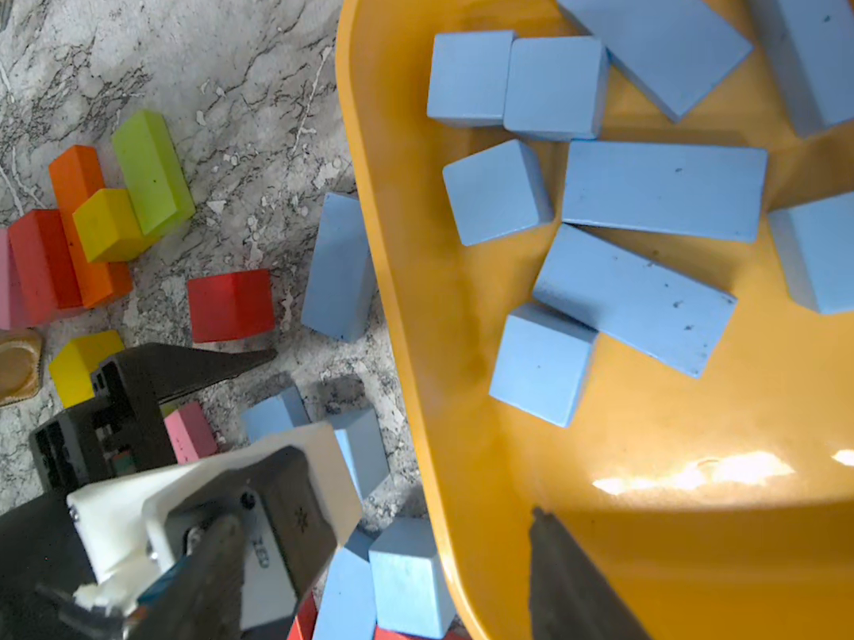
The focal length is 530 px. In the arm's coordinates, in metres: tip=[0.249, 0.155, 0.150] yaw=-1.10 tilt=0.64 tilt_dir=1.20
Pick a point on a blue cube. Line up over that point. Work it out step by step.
Blue cube: at (546, 344)
Spot straight below the gripper: (523, 403)
Error right in the image ≈ 0.008 m
Error up in the image ≈ 0.020 m
Image right, in the arm's axes = (cos(yaw), sin(yaw)) = (cos(-1.10), sin(-1.10)) = (0.454, -0.891)
Image up, in the arm's axes = (-sin(yaw), cos(yaw)) = (0.891, 0.454)
Move = error right · image right + error up · image up = 0.008 · (0.454, -0.891) + 0.020 · (0.891, 0.454) = (0.021, 0.002) m
Target = tip + move = (0.249, 0.155) + (0.021, 0.002) = (0.270, 0.157) m
Length of the move = √(0.021² + 0.002²) = 0.021 m
Already lined up (within 0.02 m)? 0.021 ≥ 0.02, so no
